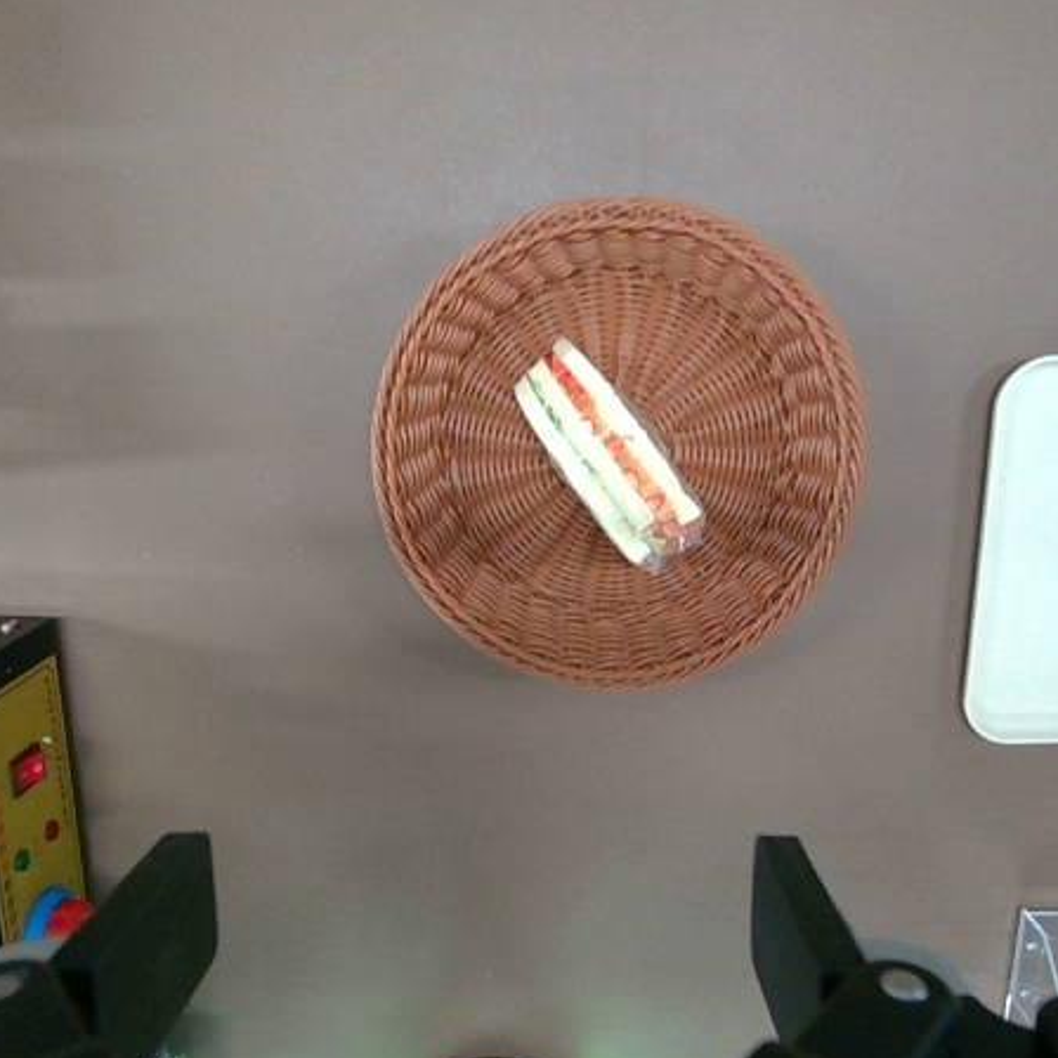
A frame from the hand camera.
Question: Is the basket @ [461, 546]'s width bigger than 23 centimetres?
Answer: yep

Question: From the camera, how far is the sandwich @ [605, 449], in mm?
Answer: 491 millimetres

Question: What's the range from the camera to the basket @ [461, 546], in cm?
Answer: 59.5 centimetres

